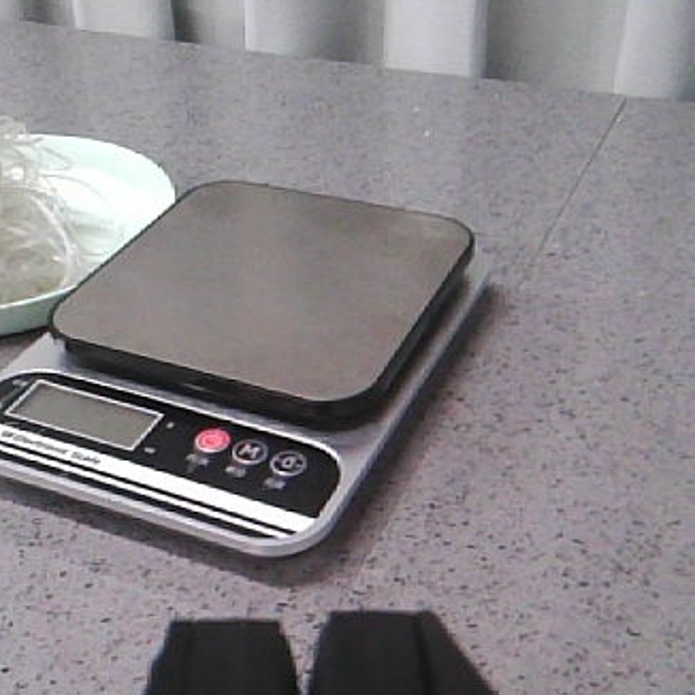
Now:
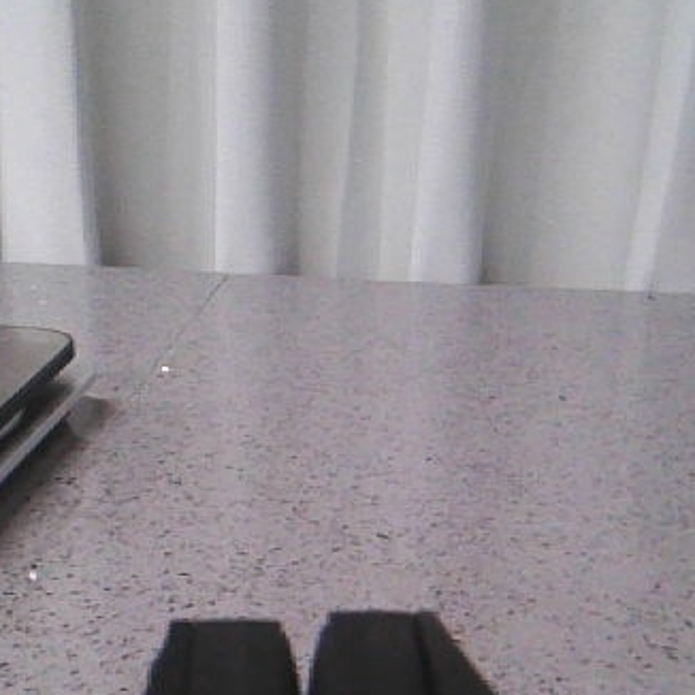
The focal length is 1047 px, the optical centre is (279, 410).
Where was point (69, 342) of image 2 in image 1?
[469, 238]
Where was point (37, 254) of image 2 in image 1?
[419, 59]
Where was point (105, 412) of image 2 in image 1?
[494, 304]
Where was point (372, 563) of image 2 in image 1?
out of view
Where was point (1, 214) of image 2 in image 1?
[385, 9]
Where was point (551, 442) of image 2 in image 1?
out of view
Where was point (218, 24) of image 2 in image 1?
out of view
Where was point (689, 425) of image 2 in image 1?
out of view
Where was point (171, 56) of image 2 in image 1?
out of view
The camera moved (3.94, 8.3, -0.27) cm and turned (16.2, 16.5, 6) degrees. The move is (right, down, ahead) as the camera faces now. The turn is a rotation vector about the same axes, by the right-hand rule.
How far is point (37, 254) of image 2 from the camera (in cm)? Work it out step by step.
Match in image 1: (419, 59)
Lens distortion: small
With the camera's turn undone = (419, 59) rotated by (-16.2, -16.5, -6) degrees = (94, 371)
Disparity in y = 371 - 254 = 117 px
Pixels from centre = 371 - 410 = -39 px
Depth = (focal length * move down - pixels from centre * move ahead) / disparity = (1047 * 8.3 - (-39) * (-0.27)) / 117 = (8690.1 - 10.53) / 117 = 8679.57 / 117 = 74.2 cm
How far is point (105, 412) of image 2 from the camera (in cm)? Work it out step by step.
Match in image 1: (494, 304)
Lens distortion: small
With the camera's turn undone = (494, 304) rotated by (-16.2, -16.5, -6) degrees = (192, 597)
Disparity in y = 597 - 412 = 185 px
Pixels from centre = 597 - 410 = 187 px
Depth = (focal length * move down - pixels from centre * move ahead) / disparity = (1047 * 8.3 - 187 * (-0.27)) / 185 = (8690.1 - (-50.49)) / 185 = 8740.59 / 185 = 47.2 cm
